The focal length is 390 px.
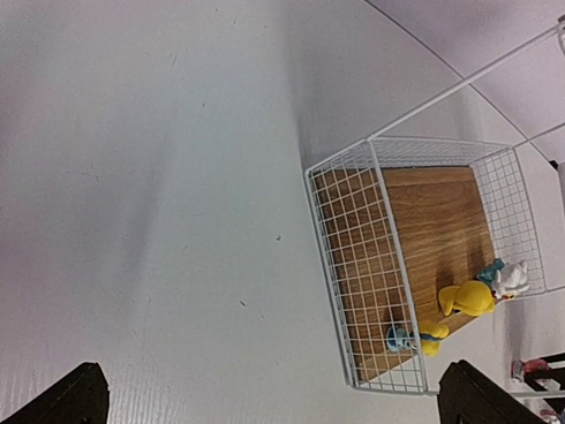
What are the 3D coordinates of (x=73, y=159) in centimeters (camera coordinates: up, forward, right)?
(3.5, 24.1, -14.3)

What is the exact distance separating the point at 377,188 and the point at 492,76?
1.429 feet

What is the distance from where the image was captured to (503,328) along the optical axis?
0.489 m

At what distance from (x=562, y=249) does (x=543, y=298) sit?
0.636 feet

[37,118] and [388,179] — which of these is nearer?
[37,118]

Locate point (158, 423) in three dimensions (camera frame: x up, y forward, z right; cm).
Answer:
(-14.3, 22.9, -8.2)

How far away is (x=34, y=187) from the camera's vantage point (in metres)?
0.221

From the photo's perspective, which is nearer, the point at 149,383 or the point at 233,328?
the point at 149,383

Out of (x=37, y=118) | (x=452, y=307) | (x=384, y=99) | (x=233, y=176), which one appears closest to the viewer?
(x=37, y=118)

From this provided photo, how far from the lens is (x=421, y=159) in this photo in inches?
17.83

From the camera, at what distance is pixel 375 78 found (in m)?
0.448

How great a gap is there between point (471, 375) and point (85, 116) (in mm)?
273

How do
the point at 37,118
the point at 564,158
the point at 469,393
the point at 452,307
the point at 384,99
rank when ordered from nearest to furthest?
the point at 469,393, the point at 37,118, the point at 452,307, the point at 384,99, the point at 564,158

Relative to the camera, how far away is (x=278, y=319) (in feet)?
0.983

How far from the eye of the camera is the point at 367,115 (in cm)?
42.0

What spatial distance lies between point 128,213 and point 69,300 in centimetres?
7.2

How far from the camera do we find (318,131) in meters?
0.373

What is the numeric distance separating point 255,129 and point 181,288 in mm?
149

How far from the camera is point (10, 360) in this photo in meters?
0.188

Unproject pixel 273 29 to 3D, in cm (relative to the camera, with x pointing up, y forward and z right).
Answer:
(18.9, 37.7, -0.8)

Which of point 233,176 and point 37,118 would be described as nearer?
point 37,118

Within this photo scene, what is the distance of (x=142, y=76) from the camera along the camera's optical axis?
283mm

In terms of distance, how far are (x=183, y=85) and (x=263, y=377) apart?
0.239m
